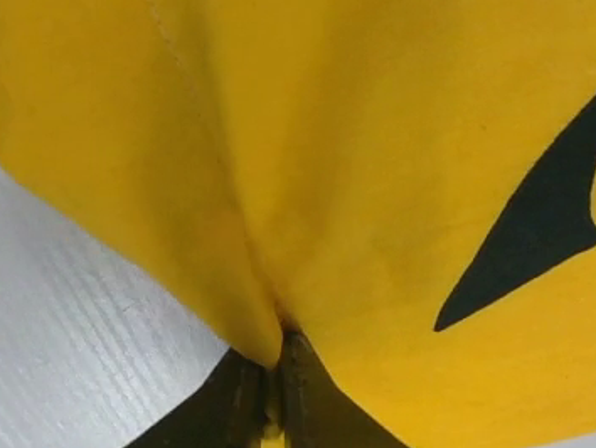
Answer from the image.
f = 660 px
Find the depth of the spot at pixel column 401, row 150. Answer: about 11.6cm
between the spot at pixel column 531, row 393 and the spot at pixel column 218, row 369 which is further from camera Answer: the spot at pixel column 531, row 393
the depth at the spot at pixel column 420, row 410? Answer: about 16.5cm
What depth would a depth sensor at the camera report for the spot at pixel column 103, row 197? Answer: about 11.5cm
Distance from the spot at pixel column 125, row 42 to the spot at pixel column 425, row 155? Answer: about 5.4cm
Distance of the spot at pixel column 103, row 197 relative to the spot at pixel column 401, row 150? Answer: about 5.3cm
